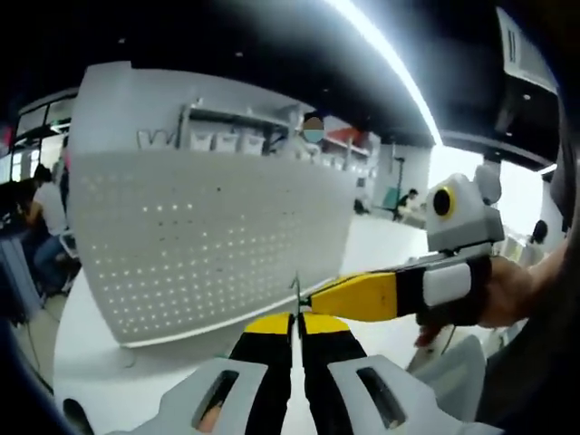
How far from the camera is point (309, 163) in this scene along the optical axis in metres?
0.427

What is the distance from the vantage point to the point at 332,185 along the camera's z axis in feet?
1.693

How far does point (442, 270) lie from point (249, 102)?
325.2 cm

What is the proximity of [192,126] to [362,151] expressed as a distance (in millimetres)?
3600

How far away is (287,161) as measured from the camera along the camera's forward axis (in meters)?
0.395

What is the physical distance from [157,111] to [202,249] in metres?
2.703

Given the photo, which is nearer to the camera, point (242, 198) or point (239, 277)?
point (242, 198)

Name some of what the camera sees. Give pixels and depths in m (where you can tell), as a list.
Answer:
- white perforated mounting plate [209,245]: 0.324 m
- hook assembly [294,288]

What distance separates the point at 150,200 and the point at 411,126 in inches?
194.59

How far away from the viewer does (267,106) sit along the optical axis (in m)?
2.797

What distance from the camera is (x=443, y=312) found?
91mm

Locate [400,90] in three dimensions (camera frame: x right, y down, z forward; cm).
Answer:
(183.8, -224.7, 233.0)

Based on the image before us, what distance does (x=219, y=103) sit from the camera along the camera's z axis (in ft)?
7.600

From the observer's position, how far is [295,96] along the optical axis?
2.975 m

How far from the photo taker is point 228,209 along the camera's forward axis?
1.095 feet

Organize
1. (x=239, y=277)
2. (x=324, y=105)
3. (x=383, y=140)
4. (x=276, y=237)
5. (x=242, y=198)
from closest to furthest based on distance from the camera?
1. (x=242, y=198)
2. (x=239, y=277)
3. (x=276, y=237)
4. (x=324, y=105)
5. (x=383, y=140)

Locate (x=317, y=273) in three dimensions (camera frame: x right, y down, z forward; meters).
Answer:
(0.078, 0.159, 0.579)

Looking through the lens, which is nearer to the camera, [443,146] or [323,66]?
[323,66]
